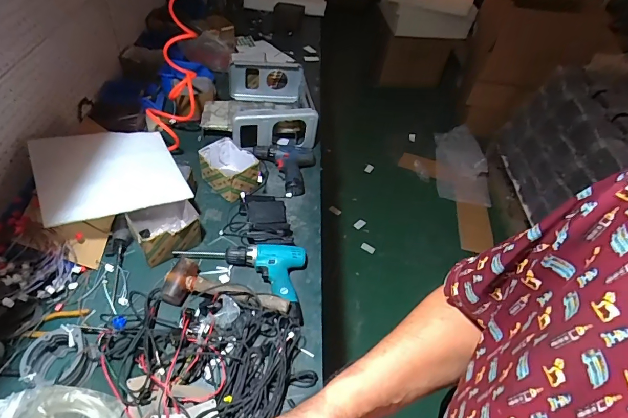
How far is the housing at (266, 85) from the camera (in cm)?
135.3
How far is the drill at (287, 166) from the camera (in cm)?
110.8
